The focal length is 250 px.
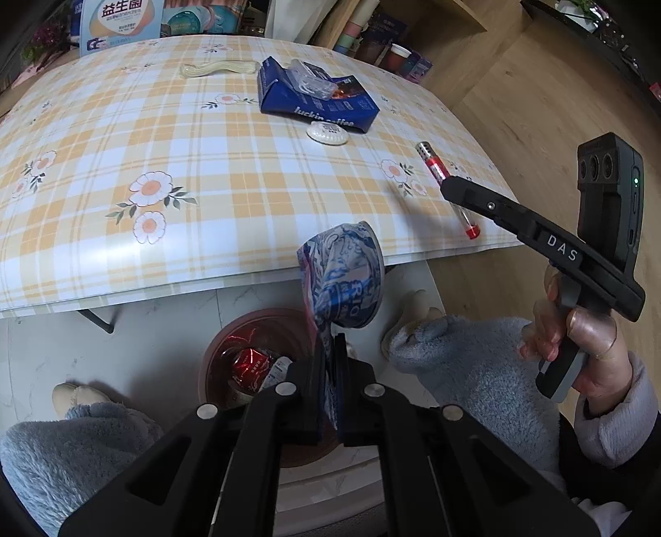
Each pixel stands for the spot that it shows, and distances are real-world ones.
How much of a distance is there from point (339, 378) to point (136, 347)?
63.8 cm

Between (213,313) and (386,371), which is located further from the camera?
(386,371)

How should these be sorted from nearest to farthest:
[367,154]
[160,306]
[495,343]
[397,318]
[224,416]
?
1. [224,416]
2. [367,154]
3. [495,343]
4. [160,306]
5. [397,318]

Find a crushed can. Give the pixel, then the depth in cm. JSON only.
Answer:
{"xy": [343, 281], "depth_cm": 9.6}

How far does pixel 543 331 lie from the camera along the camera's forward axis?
0.15 meters

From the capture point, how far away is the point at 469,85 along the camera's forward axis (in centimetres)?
61.2

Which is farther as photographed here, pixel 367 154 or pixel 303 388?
pixel 367 154

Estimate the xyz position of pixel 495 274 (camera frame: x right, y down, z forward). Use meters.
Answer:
(0.552, -0.002, 0.709)

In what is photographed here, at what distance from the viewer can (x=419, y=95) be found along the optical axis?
550 millimetres

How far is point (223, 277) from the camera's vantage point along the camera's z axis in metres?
0.18

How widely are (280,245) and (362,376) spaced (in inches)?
5.23

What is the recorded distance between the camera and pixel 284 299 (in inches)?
27.49

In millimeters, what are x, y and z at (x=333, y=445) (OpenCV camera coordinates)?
(8, 271, 339)

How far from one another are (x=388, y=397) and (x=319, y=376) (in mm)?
26

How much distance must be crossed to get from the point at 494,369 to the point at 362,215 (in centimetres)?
28.8

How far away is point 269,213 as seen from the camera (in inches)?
7.68

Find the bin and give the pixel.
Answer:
(248, 331)

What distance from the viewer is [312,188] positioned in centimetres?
22.5

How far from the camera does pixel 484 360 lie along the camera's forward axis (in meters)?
0.32
